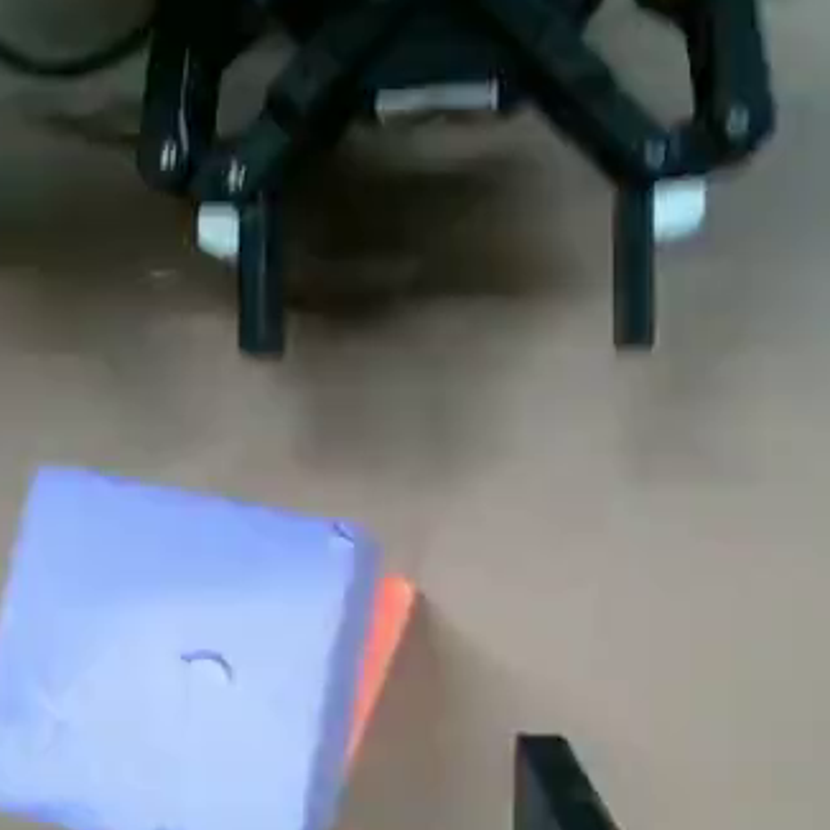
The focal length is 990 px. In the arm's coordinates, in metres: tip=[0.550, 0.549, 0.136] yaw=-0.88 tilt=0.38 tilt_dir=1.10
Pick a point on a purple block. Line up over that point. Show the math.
Purple block: at (184, 630)
Going straight down, the gripper lands at: (259, 729)
Offset right in the picture ≈ -0.015 m
Offset up in the picture ≈ 0.018 m
Picture right, in the arm's axes = (cos(yaw), sin(yaw)) = (cos(-0.88), sin(-0.88)) = (0.637, -0.771)
Picture up, in the arm's axes = (-sin(yaw), cos(yaw)) = (0.771, 0.637)
Move = offset right × picture right + offset up × picture up = -0.015 × (0.637, -0.771) + 0.018 × (0.771, 0.637) = (0.004, 0.023) m
Goal = tip + move = (0.550, 0.549) + (0.004, 0.023) = (0.554, 0.572) m
Length of the move = √(0.004² + 0.023²) = 0.023 m
Lined up before moving (within 0.02 m)? 0.023 ≥ 0.02, so no
